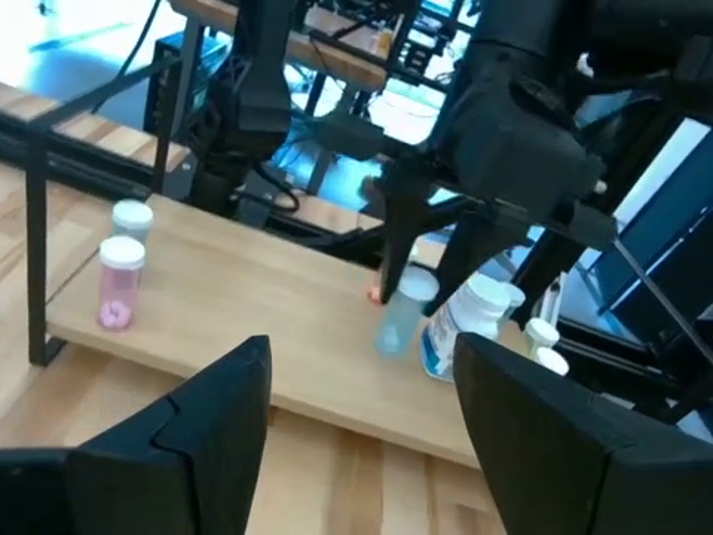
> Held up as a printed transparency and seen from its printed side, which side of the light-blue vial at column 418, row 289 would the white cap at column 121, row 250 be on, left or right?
Left.
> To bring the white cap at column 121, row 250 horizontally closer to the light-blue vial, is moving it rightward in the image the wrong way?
No.
